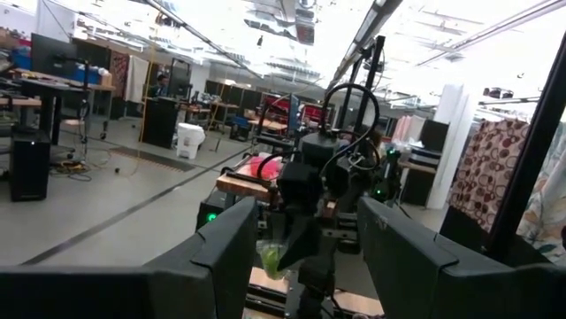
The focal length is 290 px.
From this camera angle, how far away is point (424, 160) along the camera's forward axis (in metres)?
4.127

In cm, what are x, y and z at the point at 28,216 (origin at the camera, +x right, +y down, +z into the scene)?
(-223.9, 47.9, 247.6)

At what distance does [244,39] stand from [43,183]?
4.220m

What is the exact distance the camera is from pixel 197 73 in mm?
5965

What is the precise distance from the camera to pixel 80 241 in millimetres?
2298

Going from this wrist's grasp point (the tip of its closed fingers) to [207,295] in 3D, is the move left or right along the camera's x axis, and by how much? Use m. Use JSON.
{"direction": "left", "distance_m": 0.025}

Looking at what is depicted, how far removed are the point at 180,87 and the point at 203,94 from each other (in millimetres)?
468

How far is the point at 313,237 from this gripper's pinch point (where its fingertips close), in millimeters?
293

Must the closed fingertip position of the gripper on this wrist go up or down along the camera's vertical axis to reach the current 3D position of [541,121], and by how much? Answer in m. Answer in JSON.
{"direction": "up", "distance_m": 0.102}

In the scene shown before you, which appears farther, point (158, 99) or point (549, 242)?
point (158, 99)

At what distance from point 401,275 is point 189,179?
454.1 centimetres

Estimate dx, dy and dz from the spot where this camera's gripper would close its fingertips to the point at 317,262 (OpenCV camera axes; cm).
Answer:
(6.7, 22.2, 57.4)

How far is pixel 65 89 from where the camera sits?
3.487 m

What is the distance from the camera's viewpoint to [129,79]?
574.0cm

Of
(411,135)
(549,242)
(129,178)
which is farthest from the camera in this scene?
(411,135)

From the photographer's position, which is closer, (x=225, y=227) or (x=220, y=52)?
(x=225, y=227)

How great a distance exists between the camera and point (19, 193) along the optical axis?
2.680 m

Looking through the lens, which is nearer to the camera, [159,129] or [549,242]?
[549,242]

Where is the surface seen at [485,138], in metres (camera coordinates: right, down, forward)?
(2.344, -0.269, 3.304)

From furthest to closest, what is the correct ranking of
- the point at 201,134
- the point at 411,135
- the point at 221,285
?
the point at 201,134, the point at 411,135, the point at 221,285

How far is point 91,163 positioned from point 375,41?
4.133 metres

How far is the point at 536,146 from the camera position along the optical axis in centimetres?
59.7

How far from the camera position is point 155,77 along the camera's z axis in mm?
5817

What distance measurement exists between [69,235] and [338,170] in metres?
2.716

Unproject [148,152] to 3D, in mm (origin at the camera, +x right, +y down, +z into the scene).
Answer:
(-2498, -164, 5214)

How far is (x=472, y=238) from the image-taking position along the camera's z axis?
3.000 meters

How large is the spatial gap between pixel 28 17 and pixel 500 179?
6.896m
